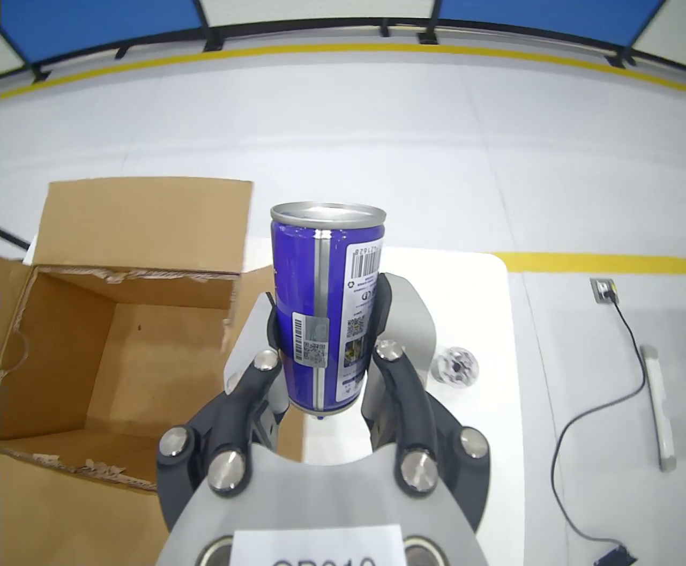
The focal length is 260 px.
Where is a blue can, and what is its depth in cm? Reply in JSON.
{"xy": [325, 246], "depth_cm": 8.4}
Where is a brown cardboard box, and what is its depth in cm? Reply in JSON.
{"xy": [129, 299], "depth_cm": 43.1}
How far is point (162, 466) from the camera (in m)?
0.066
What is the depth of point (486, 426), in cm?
38.3
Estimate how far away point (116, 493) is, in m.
0.231
